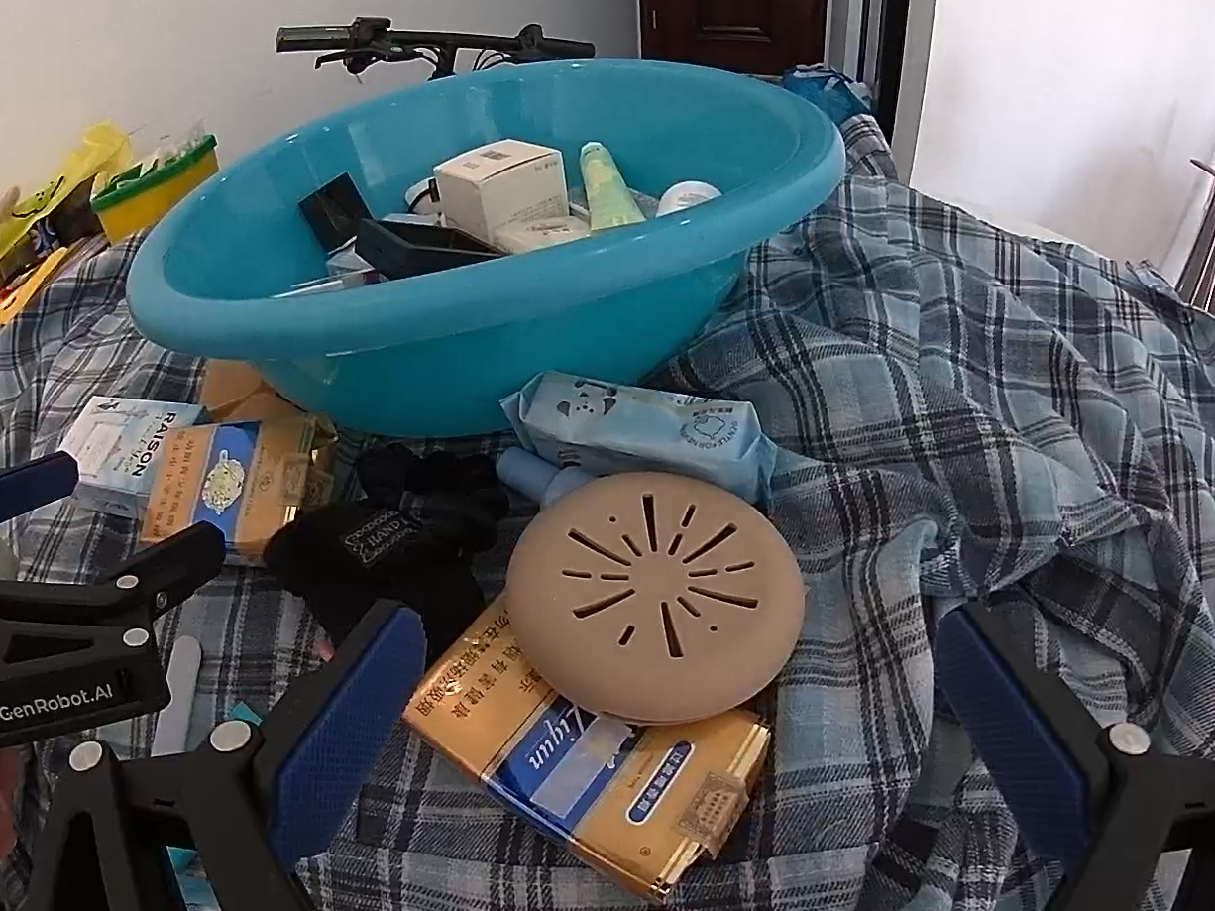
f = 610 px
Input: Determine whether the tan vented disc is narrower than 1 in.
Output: Nope.
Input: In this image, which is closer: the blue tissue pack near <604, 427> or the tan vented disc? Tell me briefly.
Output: Should be the tan vented disc.
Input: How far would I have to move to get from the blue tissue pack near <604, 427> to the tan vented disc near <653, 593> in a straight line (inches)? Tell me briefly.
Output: Best guess: 2.2 in.
